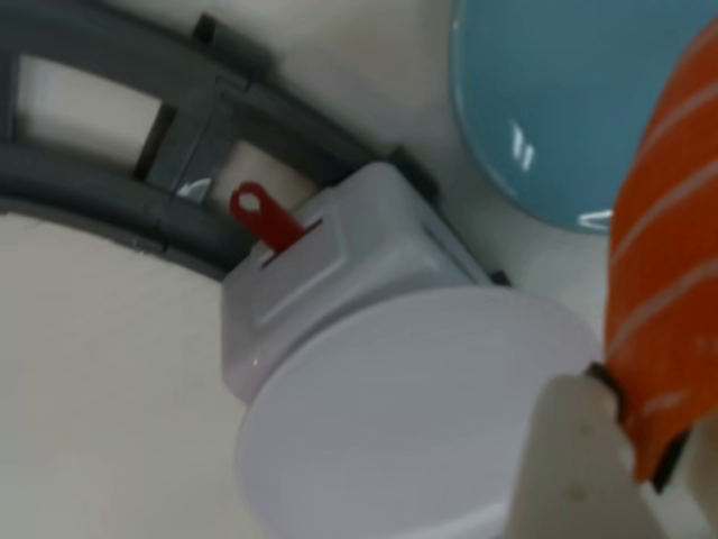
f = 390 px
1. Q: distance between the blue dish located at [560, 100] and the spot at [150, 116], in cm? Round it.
roughly 23 cm
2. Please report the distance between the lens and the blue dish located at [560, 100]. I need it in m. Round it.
The camera is 0.22 m from the blue dish located at [560, 100].
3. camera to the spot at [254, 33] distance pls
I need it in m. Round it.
Looks like 0.21 m.
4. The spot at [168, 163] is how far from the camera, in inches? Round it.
Maybe 9 in.
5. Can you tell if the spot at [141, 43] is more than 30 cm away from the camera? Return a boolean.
False
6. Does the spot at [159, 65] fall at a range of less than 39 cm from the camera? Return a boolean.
True
